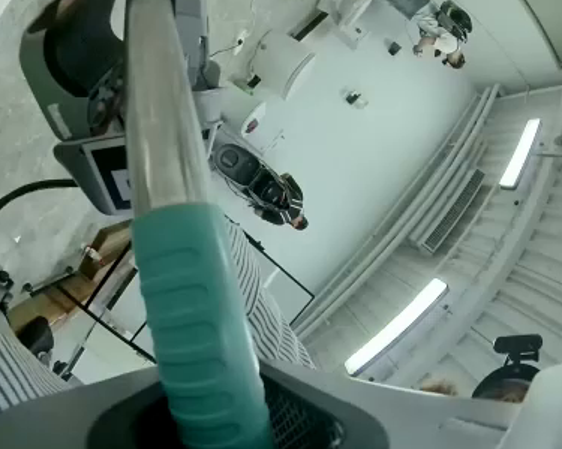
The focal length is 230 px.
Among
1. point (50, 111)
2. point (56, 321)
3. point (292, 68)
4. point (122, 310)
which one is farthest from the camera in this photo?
point (122, 310)

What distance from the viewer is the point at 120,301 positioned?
8.495 feet

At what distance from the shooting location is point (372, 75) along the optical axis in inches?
106.28

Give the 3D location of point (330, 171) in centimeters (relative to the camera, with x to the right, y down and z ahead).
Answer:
(62.2, -66.3, 286.4)

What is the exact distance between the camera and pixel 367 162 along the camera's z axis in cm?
293.1

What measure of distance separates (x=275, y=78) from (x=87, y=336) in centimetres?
428.1

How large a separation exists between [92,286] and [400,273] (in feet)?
11.02

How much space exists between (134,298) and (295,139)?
3031 millimetres

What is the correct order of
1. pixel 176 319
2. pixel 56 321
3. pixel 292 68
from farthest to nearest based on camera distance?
1. pixel 292 68
2. pixel 56 321
3. pixel 176 319

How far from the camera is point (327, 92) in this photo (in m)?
2.65

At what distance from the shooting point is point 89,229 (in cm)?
137.3

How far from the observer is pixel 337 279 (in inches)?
120.70

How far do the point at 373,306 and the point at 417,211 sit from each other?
1.27 m

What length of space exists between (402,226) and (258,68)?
2477 mm

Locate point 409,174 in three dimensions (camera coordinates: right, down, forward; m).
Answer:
(1.804, -0.713, 3.078)

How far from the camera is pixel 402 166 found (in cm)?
303.2

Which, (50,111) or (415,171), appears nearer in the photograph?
(50,111)

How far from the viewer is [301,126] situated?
8.801 ft

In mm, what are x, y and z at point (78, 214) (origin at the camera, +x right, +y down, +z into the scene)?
(-1331, -102, 1141)

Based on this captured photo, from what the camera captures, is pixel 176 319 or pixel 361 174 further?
pixel 361 174

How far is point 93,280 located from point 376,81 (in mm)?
3967

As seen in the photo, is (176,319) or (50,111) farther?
(50,111)

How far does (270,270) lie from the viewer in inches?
63.51
